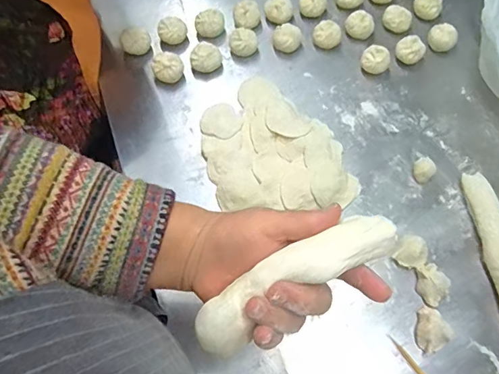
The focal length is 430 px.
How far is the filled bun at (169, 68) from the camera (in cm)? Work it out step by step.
Edge pixels: (167, 51), (167, 85)
Physical size ≈ 4.8 cm
Apparent size = 85 - 51 = 34 px
Distance = focal length · physical size / apparent size = 430 · 4.8 / 34 = 60.7 cm
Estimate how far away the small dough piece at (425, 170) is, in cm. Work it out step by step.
Edge pixels: (423, 156), (423, 184)
Physical size ≈ 3.7 cm
Apparent size = 184 - 156 = 28 px
Distance = focal length · physical size / apparent size = 430 · 3.7 / 28 = 56.8 cm
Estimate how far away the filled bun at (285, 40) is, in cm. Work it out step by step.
Edge pixels: (287, 23), (287, 54)
Physical size ≈ 4.7 cm
Apparent size = 54 - 23 = 31 px
Distance = focal length · physical size / apparent size = 430 · 4.7 / 31 = 65.2 cm
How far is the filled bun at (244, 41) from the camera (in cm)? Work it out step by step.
Edge pixels: (243, 27), (243, 58)
Physical size ≈ 4.5 cm
Apparent size = 58 - 27 = 31 px
Distance = focal length · physical size / apparent size = 430 · 4.5 / 31 = 62.4 cm
